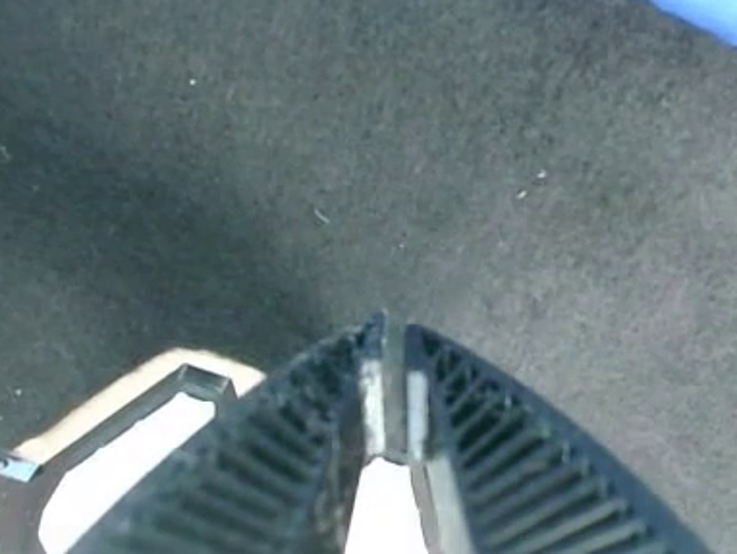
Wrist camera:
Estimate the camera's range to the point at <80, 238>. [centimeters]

21.5

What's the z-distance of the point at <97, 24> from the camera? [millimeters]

187

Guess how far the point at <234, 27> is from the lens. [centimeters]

18.4

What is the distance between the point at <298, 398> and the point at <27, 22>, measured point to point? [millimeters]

121

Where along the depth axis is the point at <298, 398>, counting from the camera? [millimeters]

110

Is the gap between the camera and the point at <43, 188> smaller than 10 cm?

No.

